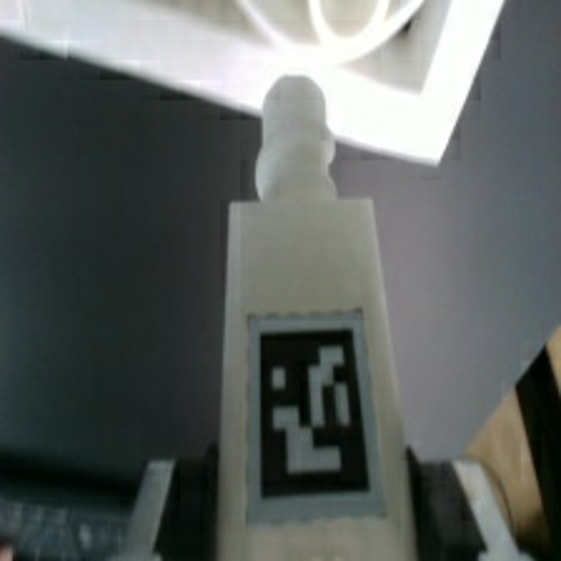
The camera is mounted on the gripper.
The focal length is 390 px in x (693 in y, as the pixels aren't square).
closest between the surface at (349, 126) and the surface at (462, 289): the surface at (349, 126)
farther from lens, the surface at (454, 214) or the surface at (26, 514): the surface at (26, 514)
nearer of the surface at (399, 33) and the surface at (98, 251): the surface at (399, 33)
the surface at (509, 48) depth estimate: 0.198 meters
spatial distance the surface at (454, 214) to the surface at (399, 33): 0.090 meters
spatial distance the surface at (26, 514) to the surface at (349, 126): 0.408 meters
